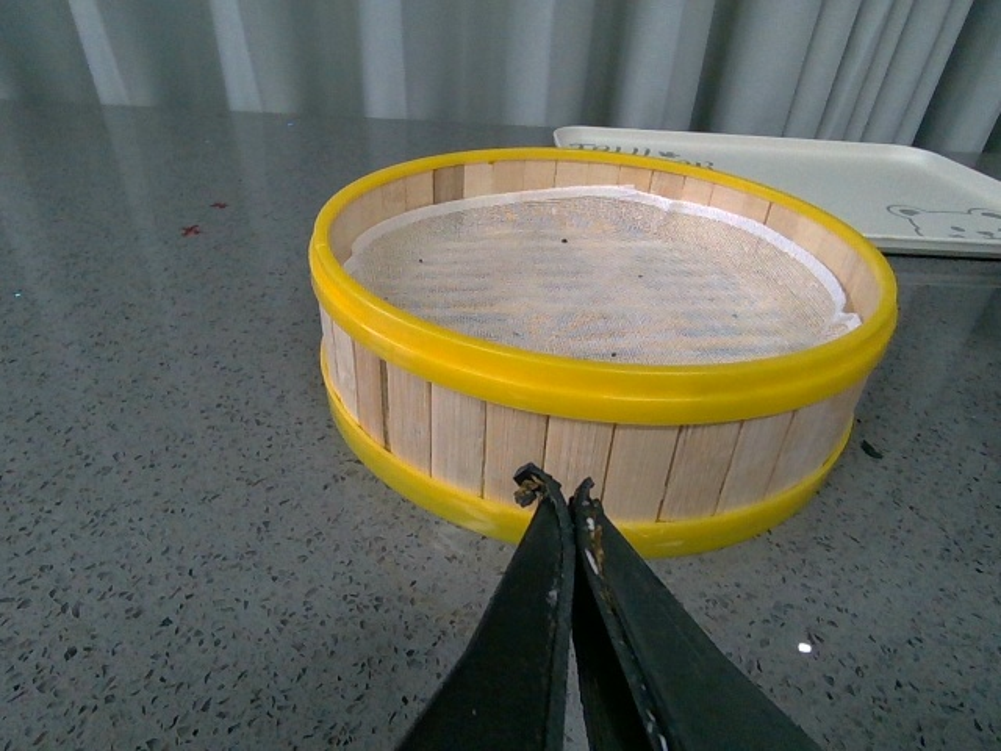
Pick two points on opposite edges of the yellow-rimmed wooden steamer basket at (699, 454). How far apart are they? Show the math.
Physical span ≈ 17.0 cm
Opposite edges: (323, 322), (865, 379)
Span in pixels = sqrt((865 - 323)^2 + (379 - 322)^2) = 545 px
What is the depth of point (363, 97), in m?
0.68
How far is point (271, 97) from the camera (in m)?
0.66
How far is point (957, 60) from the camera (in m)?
0.65
